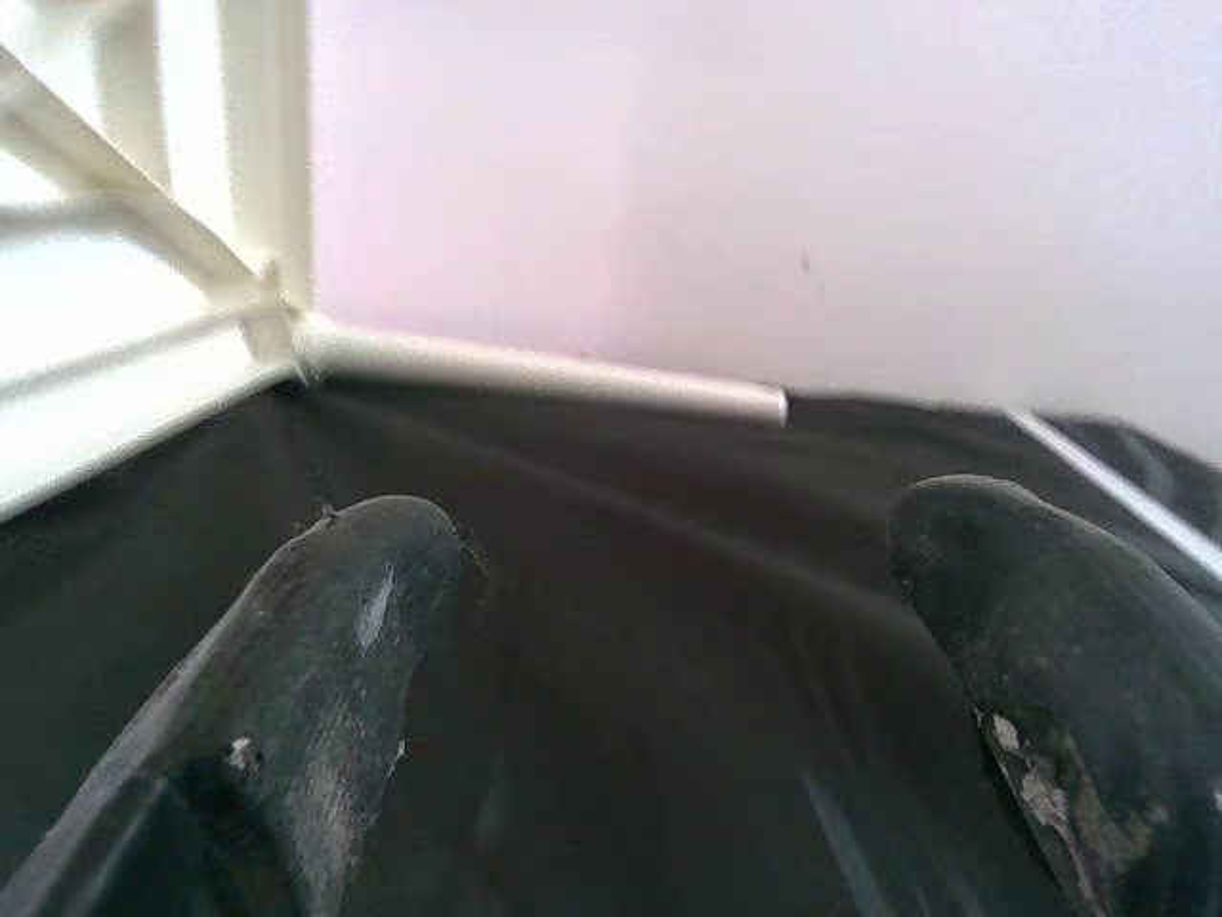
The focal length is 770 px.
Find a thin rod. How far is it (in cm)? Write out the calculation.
Position in the image: (552, 367)
Edges: (297, 341), (785, 419)
Apparent span = √((785 − 297)² + (419 − 341)²) = 494 px
True span ≈ 35.7 cm
Depth = focal length × true span / apparent span = 770 × 35.7 / 494 = 55.6 cm
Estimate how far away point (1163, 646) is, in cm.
6.3
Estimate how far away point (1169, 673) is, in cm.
6.1
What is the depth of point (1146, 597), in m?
0.067
